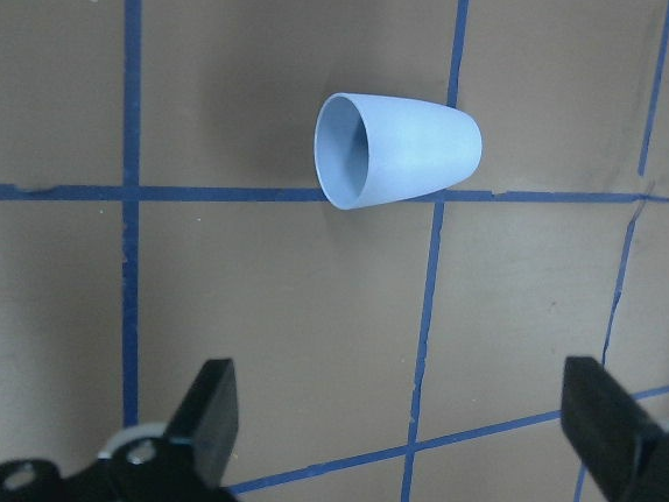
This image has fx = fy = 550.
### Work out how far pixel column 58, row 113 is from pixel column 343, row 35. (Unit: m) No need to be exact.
0.20 m

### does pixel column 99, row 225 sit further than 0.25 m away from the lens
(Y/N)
Y

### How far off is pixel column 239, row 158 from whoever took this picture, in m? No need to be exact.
0.39 m

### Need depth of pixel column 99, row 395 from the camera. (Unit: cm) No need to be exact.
39 cm

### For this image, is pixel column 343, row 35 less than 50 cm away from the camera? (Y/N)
Y

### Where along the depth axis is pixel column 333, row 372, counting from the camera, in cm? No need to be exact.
46 cm

